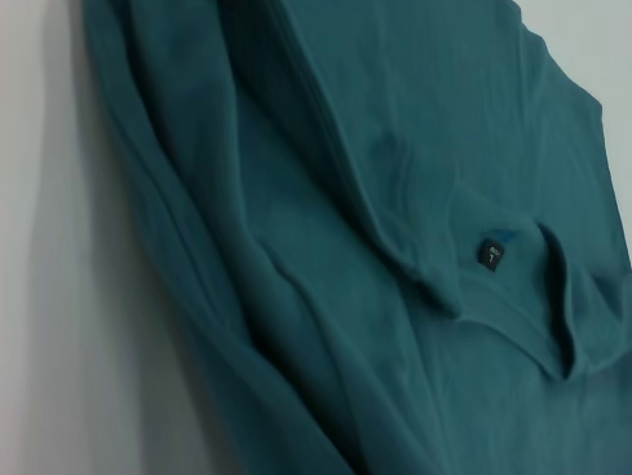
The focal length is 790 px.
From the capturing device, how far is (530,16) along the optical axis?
0.623m

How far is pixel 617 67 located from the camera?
839 millimetres

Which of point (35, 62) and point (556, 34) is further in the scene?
point (556, 34)

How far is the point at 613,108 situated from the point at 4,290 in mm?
706

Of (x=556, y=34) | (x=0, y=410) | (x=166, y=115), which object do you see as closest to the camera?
(x=0, y=410)

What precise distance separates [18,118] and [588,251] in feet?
1.402

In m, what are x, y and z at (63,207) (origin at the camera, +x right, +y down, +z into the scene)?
(-0.065, -0.008, 0.201)

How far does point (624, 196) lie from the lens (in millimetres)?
708

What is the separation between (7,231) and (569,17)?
0.648 meters

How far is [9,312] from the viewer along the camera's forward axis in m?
0.181

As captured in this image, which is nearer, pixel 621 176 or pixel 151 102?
pixel 151 102

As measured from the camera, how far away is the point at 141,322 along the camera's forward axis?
21.2cm

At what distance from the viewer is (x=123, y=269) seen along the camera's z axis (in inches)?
8.33

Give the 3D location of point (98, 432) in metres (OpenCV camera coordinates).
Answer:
(-0.053, 0.048, 0.192)

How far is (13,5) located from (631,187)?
2.138 ft

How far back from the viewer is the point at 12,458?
0.563 ft

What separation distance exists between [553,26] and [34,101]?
55.9 cm

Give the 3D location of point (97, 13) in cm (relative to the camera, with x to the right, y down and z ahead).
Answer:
(-6.4, -6.6, 23.2)

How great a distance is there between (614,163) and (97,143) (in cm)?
59.5

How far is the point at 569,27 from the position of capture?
2.343ft

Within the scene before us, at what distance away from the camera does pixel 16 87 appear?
20.0cm

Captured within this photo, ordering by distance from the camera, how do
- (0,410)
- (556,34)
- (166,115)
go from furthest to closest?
(556,34), (166,115), (0,410)

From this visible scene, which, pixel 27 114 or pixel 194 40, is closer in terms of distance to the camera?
pixel 27 114
